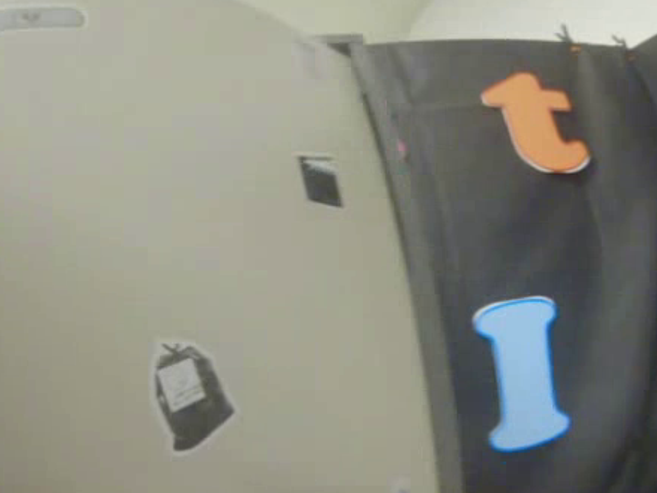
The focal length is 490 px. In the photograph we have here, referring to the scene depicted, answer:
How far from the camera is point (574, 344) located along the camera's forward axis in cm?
86.9

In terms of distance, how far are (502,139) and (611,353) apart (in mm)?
544

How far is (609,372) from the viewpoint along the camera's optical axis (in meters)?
0.84

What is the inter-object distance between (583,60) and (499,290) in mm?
728

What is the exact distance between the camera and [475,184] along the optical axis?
95.3 cm

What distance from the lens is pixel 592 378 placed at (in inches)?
33.50

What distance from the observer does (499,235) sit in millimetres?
927

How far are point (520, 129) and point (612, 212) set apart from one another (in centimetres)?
27.5

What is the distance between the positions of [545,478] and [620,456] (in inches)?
7.19

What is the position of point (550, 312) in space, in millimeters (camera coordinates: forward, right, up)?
(886, 435, -126)

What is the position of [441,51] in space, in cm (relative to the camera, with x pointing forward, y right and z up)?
(104.6, 25.8, 54.0)

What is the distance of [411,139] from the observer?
982 mm

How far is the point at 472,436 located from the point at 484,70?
0.91 m

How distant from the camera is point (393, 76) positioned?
1.03 meters

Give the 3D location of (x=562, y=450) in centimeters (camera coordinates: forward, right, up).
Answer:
(82.6, 48.4, -43.7)

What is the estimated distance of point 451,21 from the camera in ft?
6.17

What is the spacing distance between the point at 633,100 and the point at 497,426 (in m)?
0.94

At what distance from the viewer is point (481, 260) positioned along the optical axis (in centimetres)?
91.7
